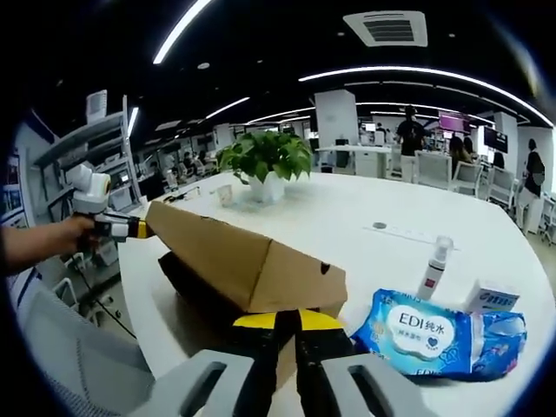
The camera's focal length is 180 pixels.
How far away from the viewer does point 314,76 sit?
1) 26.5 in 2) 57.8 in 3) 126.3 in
3)
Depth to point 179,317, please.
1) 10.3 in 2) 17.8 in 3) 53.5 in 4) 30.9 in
1)
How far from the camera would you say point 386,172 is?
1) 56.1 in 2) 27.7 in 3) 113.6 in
3)
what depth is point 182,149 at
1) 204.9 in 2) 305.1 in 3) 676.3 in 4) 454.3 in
1)
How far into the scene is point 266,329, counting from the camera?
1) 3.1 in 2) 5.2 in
1)
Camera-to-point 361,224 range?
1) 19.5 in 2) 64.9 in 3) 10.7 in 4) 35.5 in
1)
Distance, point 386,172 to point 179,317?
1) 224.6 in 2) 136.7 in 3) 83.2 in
2)
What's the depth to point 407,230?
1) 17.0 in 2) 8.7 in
1)
